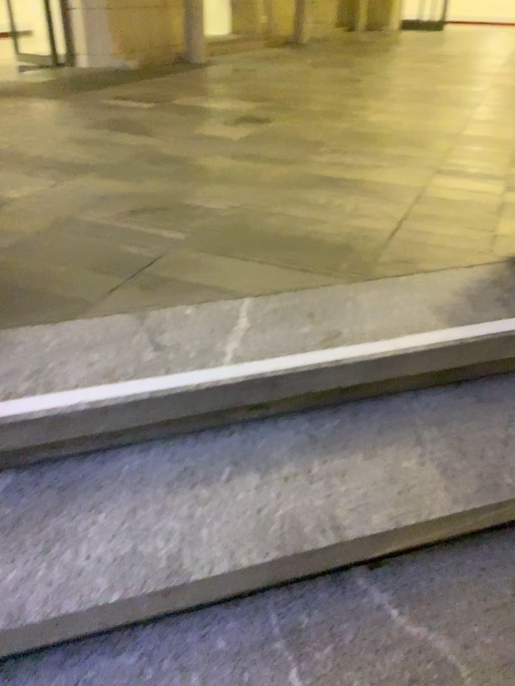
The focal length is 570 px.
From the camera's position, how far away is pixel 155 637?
1.04 m

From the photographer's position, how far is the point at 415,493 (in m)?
1.14

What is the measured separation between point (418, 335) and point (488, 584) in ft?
1.79

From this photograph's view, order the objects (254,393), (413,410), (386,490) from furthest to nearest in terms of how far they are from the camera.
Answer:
(413,410) → (254,393) → (386,490)

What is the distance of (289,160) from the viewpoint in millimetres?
2746

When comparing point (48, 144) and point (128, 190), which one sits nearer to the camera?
point (128, 190)

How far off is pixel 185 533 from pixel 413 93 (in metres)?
4.44

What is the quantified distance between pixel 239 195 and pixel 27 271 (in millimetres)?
923

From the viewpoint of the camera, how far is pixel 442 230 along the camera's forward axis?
197 centimetres

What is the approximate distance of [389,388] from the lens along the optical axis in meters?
1.41

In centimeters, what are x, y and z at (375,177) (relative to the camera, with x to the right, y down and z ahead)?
(53, -70, 253)

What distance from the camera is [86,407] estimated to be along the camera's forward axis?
1.13 metres

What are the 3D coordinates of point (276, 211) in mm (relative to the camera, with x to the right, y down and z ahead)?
(73, -454, 2105)

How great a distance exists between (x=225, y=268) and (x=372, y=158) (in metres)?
1.48

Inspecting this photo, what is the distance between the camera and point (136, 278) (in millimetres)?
1610

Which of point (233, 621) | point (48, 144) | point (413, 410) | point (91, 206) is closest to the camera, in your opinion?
point (233, 621)

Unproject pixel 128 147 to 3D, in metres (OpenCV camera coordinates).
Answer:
(-0.65, -0.96, 2.91)

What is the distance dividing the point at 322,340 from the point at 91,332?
54cm

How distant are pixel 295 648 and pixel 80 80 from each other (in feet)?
16.5

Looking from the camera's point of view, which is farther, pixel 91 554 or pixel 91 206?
pixel 91 206

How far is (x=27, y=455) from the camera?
1.20 meters

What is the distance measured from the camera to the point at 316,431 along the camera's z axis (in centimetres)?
130
